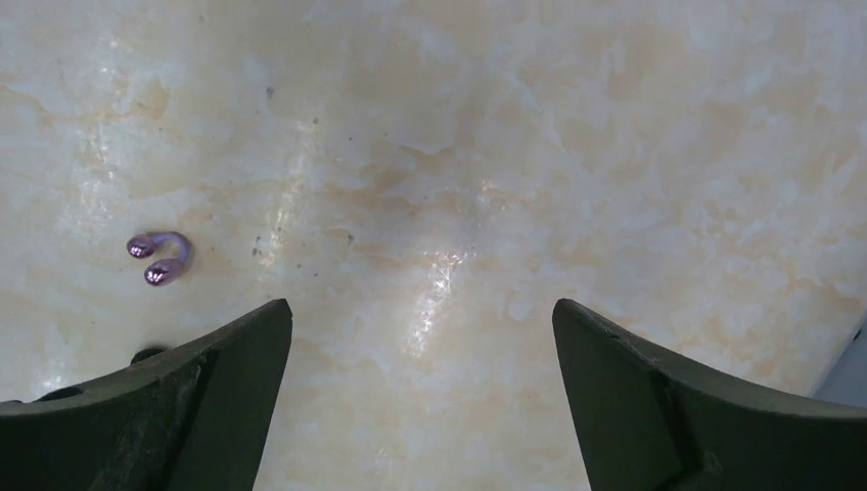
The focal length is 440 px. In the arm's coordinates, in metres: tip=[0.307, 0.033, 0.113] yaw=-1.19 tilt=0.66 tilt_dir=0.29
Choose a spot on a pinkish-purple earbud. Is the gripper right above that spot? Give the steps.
Pinkish-purple earbud: pixel (164, 271)
Where the gripper would land: (412, 247)
Gap right in the image ~ -0.130 m
Gap up in the image ~ -0.009 m
Image right, in the arm's axes = (cos(yaw), sin(yaw)) = (cos(-1.19), sin(-1.19)) = (0.372, -0.928)
Image up, in the arm's axes = (-sin(yaw), cos(yaw)) = (0.928, 0.372)
Move = gap right * image right + gap up * image up = -0.130 * (0.372, -0.928) + (-0.009) * (0.928, 0.372) = (-0.057, 0.117) m
New position = tip + move = (0.307, 0.033) + (-0.057, 0.117) = (0.250, 0.150) m
Distance to move = sqrt((-0.057)**2 + 0.117**2) = 0.130 m
Lined up (within 0.02 m)? 0.130 >= 0.02, so no
